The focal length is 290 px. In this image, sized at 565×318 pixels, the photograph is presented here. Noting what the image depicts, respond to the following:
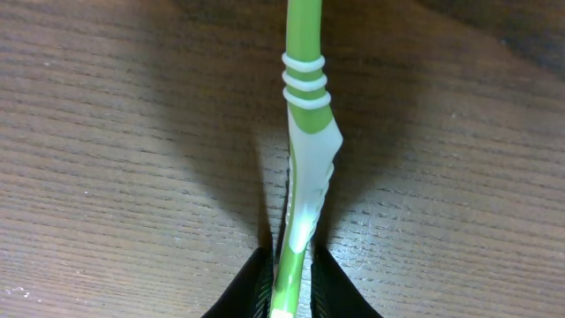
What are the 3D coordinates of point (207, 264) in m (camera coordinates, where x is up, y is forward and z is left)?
(-0.037, 0.101, 0.027)

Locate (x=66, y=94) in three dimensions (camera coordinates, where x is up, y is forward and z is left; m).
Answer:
(0.016, 0.069, 0.053)

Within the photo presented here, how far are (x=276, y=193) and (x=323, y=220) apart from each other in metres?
0.017

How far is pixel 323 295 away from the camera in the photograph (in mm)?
76

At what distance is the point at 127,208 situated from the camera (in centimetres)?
8.9

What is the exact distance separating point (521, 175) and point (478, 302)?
5.8 centimetres

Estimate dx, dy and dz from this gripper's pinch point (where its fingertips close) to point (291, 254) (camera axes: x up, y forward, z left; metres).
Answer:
(0.005, -0.010, -0.003)

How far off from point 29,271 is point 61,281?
12mm

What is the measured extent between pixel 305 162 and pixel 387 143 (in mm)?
21

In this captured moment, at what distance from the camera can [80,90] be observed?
0.068 metres

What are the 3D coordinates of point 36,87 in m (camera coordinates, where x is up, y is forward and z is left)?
(0.017, 0.068, 0.060)

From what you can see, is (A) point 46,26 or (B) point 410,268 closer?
(A) point 46,26

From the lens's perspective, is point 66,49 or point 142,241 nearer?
point 66,49

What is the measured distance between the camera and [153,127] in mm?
72

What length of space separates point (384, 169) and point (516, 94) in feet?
0.106

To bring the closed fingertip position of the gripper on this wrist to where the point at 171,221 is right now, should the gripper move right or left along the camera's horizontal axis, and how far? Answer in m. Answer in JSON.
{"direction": "left", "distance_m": 0.035}

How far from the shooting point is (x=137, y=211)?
8.9 centimetres

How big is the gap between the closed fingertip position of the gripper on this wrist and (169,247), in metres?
0.039

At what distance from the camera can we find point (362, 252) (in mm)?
92

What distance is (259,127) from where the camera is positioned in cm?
7.0

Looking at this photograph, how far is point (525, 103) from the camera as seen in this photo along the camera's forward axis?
0.062m

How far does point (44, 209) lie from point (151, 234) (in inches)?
1.36

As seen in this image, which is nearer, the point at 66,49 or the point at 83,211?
the point at 66,49

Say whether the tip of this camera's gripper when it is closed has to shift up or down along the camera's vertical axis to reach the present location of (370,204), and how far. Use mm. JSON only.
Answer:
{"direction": "up", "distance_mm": 21}

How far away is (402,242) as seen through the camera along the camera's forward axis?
0.089 meters
